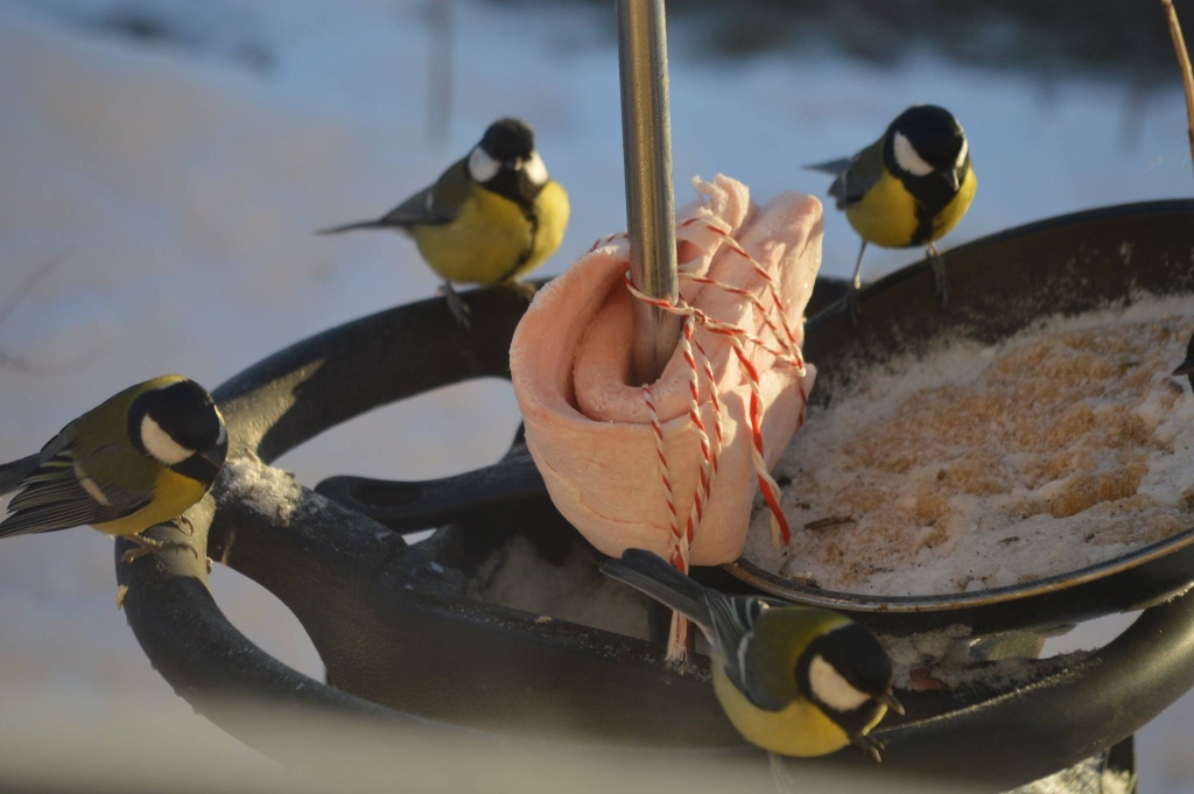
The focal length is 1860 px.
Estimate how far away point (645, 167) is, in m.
0.707
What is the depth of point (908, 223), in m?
1.142
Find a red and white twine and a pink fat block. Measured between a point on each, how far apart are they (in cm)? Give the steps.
Red and white twine: at (694, 380), depth ≈ 75.3 cm
Pink fat block: at (613, 408), depth ≈ 77.1 cm
Difference in the image plane ≈ 3.4 cm
Depth difference = 77.1 − 75.3 = 1.8 cm
Distance = √(difference in the image plane² + depth difference²) = √(3.4² + 1.8²) = 3.8 cm
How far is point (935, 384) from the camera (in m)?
0.946
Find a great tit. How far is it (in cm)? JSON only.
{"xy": [779, 661], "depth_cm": 71.1}
